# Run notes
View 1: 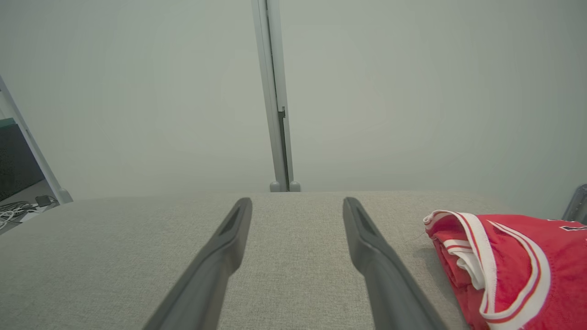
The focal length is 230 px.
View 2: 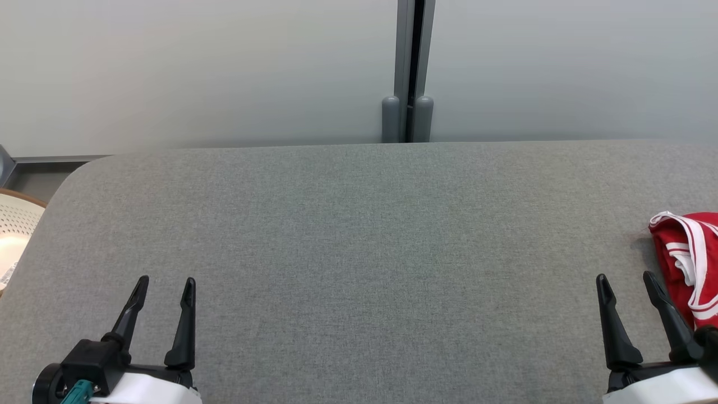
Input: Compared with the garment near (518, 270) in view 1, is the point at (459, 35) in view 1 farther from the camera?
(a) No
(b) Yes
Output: (b)
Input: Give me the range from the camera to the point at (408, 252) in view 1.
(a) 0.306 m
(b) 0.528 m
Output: (a)
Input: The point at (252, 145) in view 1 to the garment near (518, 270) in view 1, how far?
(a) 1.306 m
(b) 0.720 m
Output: (b)
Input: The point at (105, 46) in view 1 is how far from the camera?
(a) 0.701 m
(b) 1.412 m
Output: (a)
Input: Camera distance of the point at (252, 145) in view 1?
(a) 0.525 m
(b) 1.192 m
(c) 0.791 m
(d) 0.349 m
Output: (c)
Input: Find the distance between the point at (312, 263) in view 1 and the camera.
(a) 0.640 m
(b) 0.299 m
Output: (b)
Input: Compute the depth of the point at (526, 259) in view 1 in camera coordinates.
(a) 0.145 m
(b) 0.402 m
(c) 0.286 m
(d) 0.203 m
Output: (d)
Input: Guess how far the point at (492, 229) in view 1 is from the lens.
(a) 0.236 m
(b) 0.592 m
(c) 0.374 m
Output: (a)
